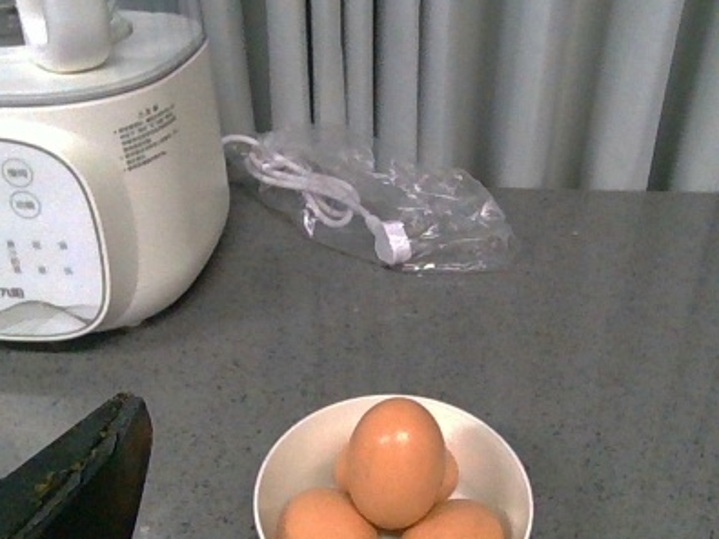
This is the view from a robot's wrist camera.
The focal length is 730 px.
Between the surface at column 577, row 235 and the surface at column 659, row 392, the greater distance from the camera belongs to the surface at column 577, row 235.
By my estimate, the surface at column 705, row 175 is 67 cm from the camera.
Between the surface at column 250, row 498 and the surface at column 699, row 366, the lens is nearest to the surface at column 250, row 498.
Comparing how far the surface at column 496, row 410 and the surface at column 687, row 20 are from the camera, the nearer is the surface at column 496, row 410.
